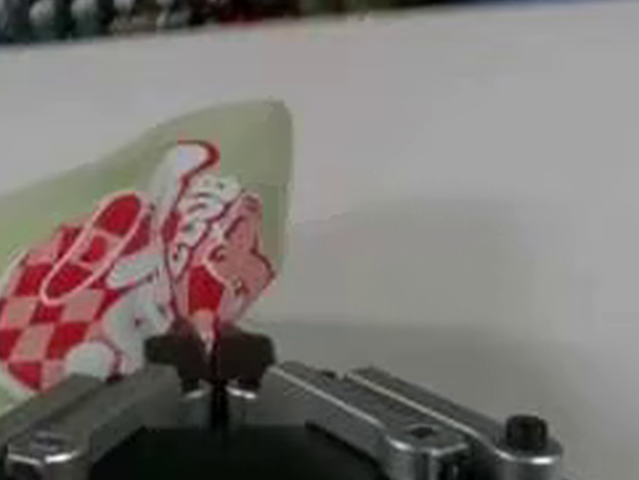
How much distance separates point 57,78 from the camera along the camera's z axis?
54.5 centimetres

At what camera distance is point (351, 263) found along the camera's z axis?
0.361 metres

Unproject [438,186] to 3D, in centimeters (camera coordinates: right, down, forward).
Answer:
(5.1, -2.4, 39.6)

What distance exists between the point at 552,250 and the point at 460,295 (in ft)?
0.142

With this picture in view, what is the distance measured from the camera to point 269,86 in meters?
0.490

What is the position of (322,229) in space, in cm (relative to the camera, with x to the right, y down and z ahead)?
(0.0, -0.5, 38.1)

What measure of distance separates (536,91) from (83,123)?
0.244m

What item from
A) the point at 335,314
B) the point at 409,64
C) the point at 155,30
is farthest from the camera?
the point at 155,30

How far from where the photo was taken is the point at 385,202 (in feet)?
1.278

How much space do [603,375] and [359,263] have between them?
101mm

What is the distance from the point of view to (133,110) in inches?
19.34

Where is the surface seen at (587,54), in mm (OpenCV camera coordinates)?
(137, -97, 473)

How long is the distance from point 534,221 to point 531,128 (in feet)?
0.234

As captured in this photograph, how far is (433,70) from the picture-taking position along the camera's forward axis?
1.575 feet

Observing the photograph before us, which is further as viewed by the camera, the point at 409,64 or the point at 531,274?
the point at 409,64

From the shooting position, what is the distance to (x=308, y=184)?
40.9cm

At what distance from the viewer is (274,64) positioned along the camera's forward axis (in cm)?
51.2

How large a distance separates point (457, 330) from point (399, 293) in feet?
0.094

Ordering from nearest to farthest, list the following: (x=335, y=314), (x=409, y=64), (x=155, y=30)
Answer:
(x=335, y=314), (x=409, y=64), (x=155, y=30)

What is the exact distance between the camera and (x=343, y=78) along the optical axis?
48.8cm

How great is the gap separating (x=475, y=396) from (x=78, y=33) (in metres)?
1.258

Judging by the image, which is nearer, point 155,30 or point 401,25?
point 401,25
